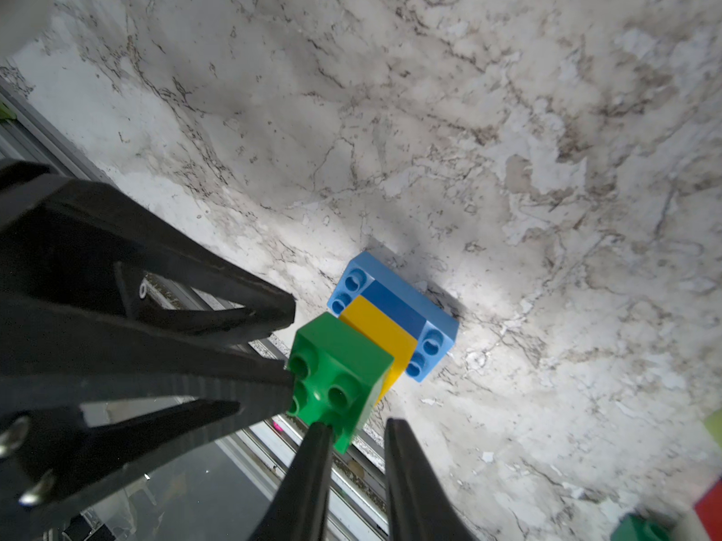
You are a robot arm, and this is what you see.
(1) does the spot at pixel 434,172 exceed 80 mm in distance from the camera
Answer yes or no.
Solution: yes
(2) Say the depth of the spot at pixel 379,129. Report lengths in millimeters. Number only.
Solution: 151
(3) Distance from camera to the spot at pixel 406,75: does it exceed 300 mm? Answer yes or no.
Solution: no
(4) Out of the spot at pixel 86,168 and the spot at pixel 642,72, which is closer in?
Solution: spot at pixel 642,72
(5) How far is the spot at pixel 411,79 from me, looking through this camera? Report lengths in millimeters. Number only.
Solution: 140
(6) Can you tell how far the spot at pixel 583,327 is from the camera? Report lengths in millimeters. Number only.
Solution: 141
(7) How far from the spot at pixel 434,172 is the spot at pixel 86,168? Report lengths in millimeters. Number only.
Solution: 300
